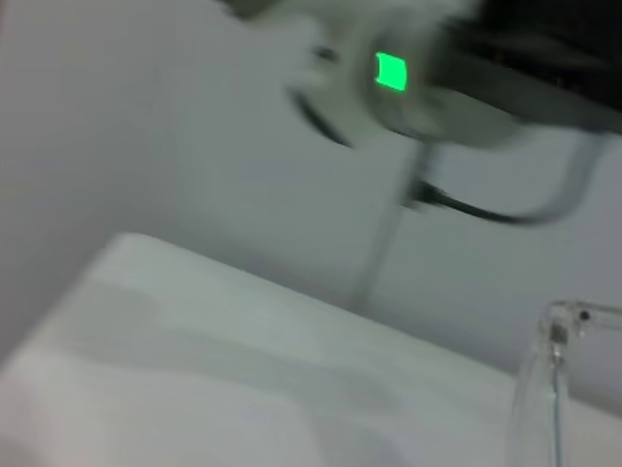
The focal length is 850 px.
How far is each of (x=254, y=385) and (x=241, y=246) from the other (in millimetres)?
230

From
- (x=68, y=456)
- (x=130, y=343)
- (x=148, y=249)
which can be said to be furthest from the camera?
(x=148, y=249)

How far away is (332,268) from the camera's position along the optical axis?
30.77 inches

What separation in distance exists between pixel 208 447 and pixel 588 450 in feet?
1.268

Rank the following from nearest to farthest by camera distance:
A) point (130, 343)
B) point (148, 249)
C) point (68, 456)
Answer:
1. point (68, 456)
2. point (130, 343)
3. point (148, 249)

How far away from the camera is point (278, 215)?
30.30 inches

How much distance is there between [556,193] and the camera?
0.753 meters

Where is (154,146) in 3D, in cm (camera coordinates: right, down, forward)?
(-13.7, -7.7, 75.7)

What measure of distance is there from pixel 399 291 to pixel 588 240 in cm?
17.6

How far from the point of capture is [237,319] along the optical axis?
660 millimetres

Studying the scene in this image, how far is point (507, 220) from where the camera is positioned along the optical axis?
0.762 metres

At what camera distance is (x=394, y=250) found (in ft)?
2.539

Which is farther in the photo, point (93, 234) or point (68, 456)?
point (93, 234)

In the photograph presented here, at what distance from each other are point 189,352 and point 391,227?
259 mm

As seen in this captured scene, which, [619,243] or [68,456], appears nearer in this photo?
[68,456]

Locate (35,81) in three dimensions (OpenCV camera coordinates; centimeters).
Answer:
(-23.6, -13.1, 74.7)

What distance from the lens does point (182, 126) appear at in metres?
0.750

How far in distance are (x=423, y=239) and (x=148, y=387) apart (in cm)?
33.4

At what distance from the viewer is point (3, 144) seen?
76.4cm

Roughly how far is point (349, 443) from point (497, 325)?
28.6 centimetres

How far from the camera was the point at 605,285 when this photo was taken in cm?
77.4

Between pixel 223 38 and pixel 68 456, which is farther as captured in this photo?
pixel 223 38

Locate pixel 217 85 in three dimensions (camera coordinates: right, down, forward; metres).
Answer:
(-0.080, -0.128, 0.738)
